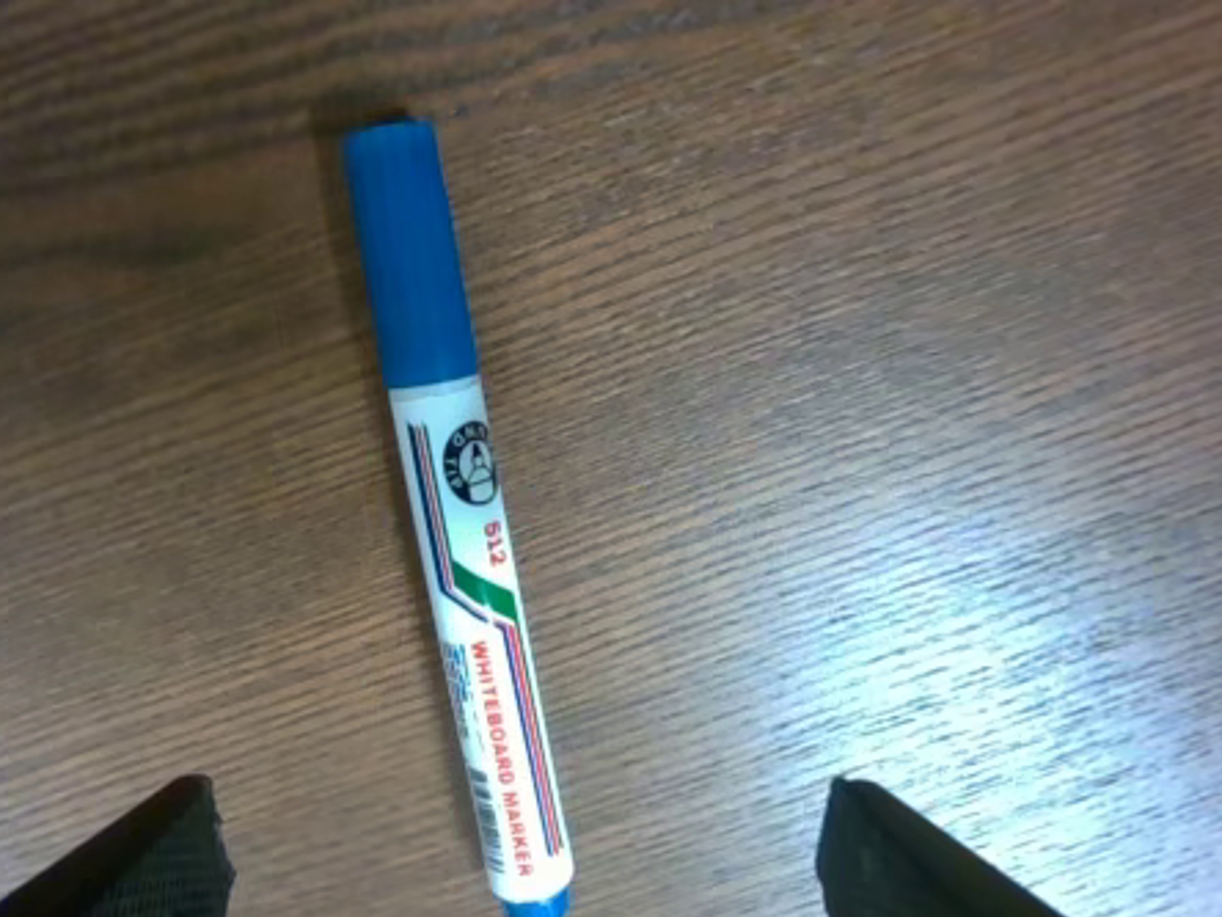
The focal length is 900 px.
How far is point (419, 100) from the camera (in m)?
0.14
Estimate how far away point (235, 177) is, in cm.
14.4
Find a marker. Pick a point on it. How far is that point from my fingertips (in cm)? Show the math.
Where the fingertips would meet: at (526, 821), depth: about 9.5 cm
Marker: at (400, 202), depth: about 13.3 cm
Forward = object depth - fingertip depth = 13.3 - 9.5 = 3.8 cm
Right of the fingertips: about -1.9 cm
Down from the fingertips: about -7.8 cm
Total distance = sqrt(forward^2 + right^2 + down^2) = sqrt(3.8^2 + (-1.9)^2 + (-7.8)^2) = 8.9 cm
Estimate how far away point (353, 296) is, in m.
0.15
